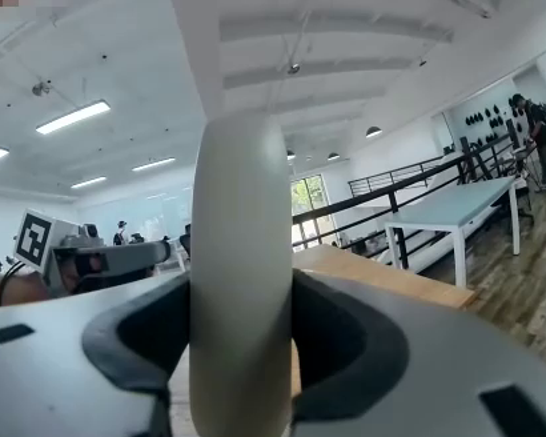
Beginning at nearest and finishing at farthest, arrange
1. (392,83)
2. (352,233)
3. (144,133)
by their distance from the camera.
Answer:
(144,133), (392,83), (352,233)

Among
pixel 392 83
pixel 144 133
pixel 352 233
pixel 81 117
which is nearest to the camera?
pixel 81 117

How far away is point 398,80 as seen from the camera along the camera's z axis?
4741mm

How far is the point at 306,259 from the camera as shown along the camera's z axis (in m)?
1.419

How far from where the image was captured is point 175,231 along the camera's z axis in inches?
219.47

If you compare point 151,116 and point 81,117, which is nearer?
point 81,117

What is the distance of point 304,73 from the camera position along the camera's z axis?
141.80 inches

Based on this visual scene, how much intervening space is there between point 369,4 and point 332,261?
3.798 m

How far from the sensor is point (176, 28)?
1.673 meters

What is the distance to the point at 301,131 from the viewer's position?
272.68 inches

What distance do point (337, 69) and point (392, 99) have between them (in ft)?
8.812

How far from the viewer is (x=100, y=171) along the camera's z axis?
488.5 centimetres

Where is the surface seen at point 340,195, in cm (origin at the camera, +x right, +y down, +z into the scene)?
(266.9, -86.1, 788.0)

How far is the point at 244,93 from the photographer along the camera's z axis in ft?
12.856

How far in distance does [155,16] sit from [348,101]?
5.540 meters

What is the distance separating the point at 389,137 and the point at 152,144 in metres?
7.579

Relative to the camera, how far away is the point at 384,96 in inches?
212.49

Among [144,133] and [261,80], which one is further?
[144,133]

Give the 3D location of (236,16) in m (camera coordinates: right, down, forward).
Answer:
(-0.402, -2.658, 1.814)

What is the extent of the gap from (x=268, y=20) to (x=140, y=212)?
5.842 meters

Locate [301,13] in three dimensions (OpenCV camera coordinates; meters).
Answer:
(0.548, -2.908, 2.018)

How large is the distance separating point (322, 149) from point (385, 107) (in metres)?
2.883

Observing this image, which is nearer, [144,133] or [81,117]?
[81,117]
